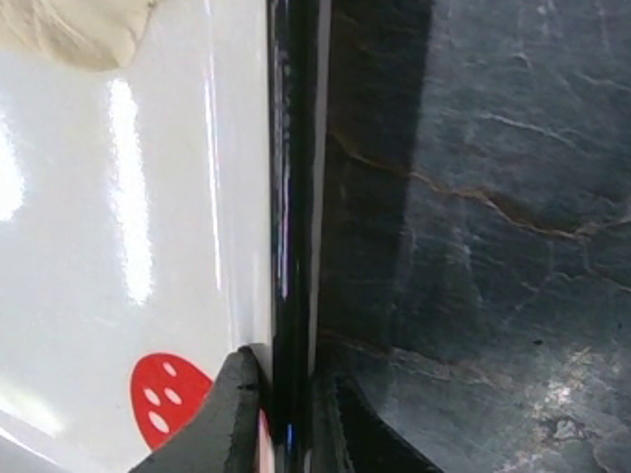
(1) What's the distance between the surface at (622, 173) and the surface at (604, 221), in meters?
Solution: 0.008m.
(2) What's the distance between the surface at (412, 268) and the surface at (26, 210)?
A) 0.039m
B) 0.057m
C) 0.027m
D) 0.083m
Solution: D
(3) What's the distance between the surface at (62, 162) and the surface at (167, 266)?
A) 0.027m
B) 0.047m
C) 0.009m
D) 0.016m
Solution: A
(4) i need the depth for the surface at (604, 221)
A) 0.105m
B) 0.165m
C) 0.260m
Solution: A
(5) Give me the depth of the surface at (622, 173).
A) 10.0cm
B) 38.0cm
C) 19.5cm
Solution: A
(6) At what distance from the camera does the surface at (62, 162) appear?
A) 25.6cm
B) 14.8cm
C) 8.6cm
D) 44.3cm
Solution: B
